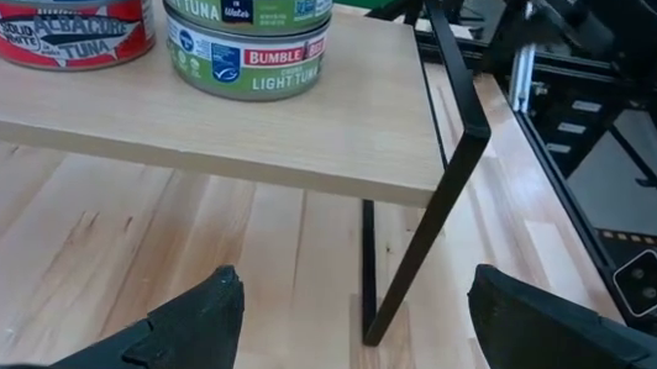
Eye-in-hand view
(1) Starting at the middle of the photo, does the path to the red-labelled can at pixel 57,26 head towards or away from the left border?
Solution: Towards
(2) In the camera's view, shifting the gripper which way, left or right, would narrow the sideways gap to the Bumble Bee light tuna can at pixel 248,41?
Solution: Left
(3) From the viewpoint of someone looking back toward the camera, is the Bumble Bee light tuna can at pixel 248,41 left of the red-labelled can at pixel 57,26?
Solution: Yes
